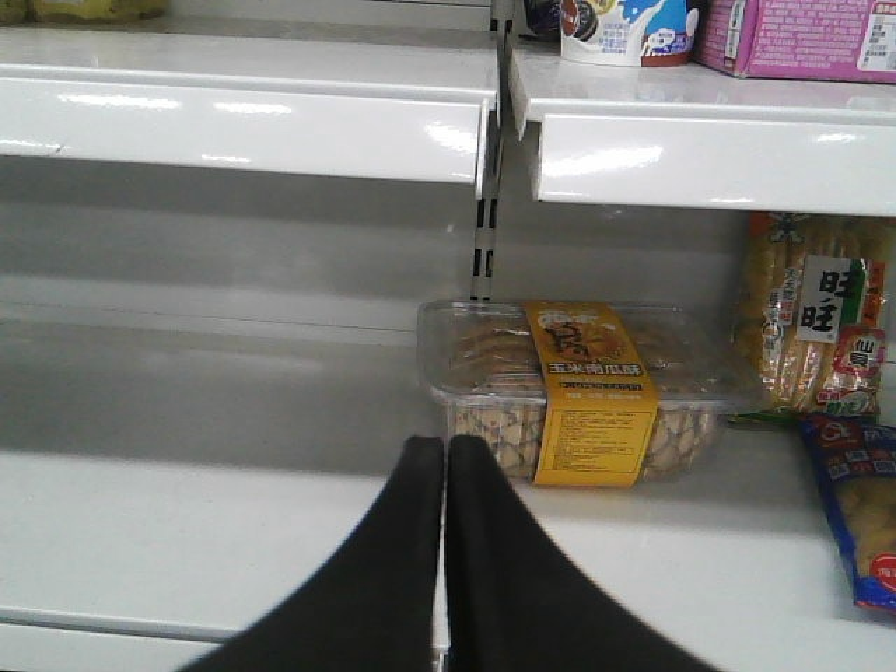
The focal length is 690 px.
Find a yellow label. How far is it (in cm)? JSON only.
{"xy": [602, 392], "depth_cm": 45.5}
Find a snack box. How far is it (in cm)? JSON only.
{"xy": [480, 367], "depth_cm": 49.1}
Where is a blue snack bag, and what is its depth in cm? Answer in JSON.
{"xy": [854, 454], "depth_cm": 50.5}
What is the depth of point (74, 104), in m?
0.257
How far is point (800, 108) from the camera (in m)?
0.231
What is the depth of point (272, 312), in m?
0.695
